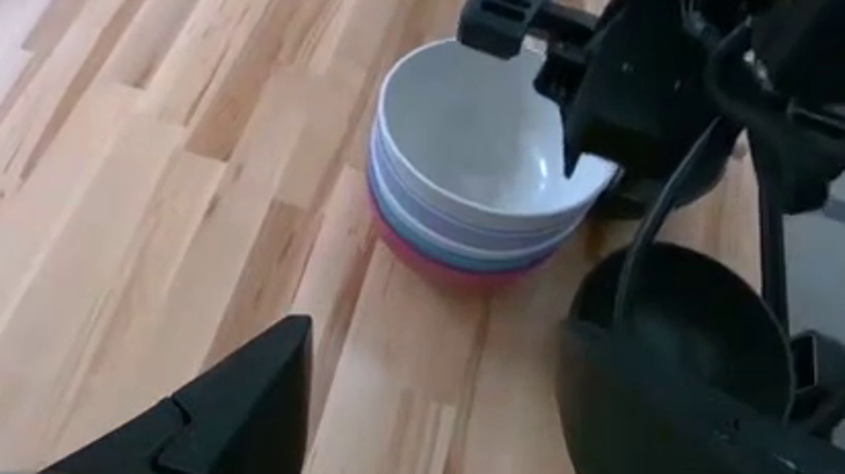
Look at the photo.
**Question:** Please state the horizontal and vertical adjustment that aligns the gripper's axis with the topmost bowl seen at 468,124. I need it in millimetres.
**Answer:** 51 millimetres to the right, 35 millimetres down

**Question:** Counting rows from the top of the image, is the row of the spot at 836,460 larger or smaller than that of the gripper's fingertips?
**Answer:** larger

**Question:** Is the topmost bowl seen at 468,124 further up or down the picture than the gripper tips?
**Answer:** up

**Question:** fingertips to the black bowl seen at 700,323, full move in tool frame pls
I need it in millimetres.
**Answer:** 217 millimetres to the right, 166 millimetres down, 331 millimetres forward

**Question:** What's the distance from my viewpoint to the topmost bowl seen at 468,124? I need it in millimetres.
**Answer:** 492 millimetres

